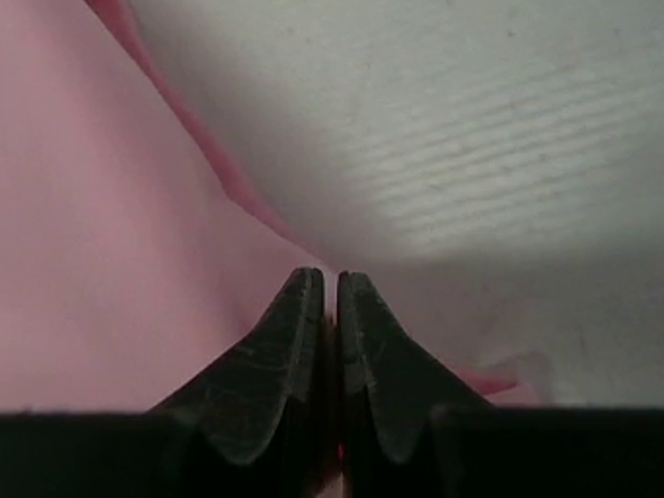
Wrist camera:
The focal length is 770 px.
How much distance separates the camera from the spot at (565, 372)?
Approx. 19.0 cm
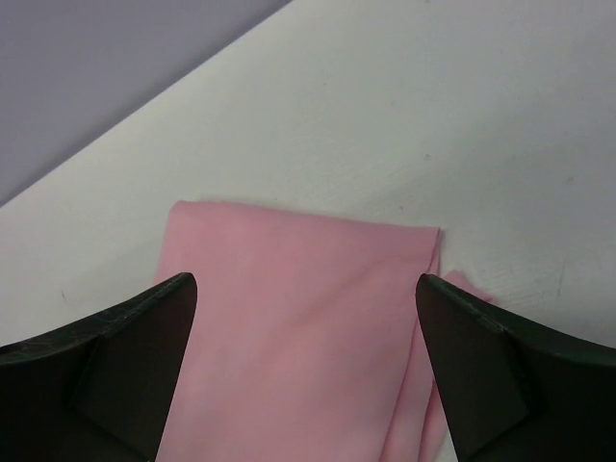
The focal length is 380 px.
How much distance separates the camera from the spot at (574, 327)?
Approx. 19.6 cm
